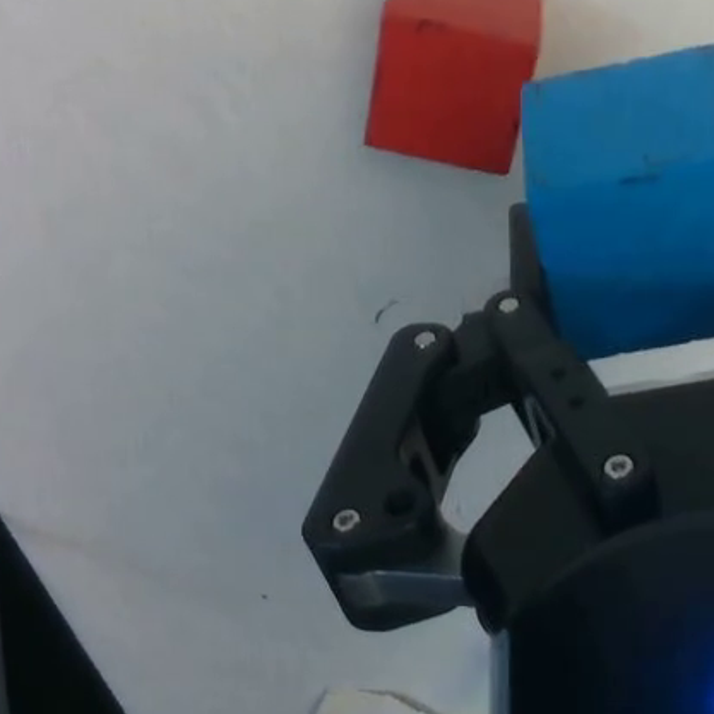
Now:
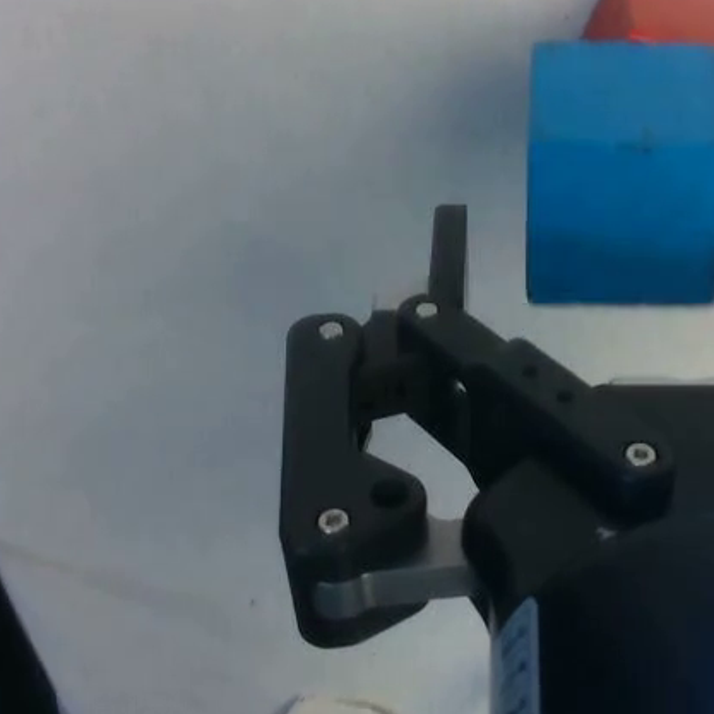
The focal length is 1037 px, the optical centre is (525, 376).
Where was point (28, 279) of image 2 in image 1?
[7, 312]
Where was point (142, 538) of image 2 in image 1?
[153, 542]
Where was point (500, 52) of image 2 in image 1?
[331, 56]
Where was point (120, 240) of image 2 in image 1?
[70, 267]
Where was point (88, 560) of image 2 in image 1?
[113, 569]
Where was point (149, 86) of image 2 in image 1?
[61, 130]
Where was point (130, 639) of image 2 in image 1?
[166, 643]
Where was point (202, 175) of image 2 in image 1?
[121, 200]
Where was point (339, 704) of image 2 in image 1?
[362, 694]
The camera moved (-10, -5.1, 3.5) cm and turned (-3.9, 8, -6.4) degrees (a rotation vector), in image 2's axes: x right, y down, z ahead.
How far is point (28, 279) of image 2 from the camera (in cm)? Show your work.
Match in image 1: (7, 312)
Lens distortion: small
Corrected for the turn = (7, 312) rotated by (3.9, -8, 6.4) degrees = (-178, 161)
Parallax in x = -178 - 28 = -206 px
Pixels from centre = -178 - 525 = -703 px
Depth = (focal length * move right - pixels from centre * move ahead) / parallax = (1037 * (-10) - (-703) * 3.5) / (-206) = (-10370 - (-2460.5)) / (-206) = -7909.5 / (-206) = 38.4 cm
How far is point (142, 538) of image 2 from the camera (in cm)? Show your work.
Match in image 1: (153, 542)
Lens distortion: small
Corrected for the turn = (153, 542) rotated by (3.9, -8, 6.4) degrees = (-30, 425)
Parallax in x = -30 - 142 = -172 px
Pixels from centre = -30 - 525 = -555 px
Depth = (focal length * move right - pixels from centre * move ahead) / parallax = (1037 * (-10) - (-555) * 3.5) / (-172) = (-10370 - (-1942.5)) / (-172) = -8427.5 / (-172) = 49.0 cm
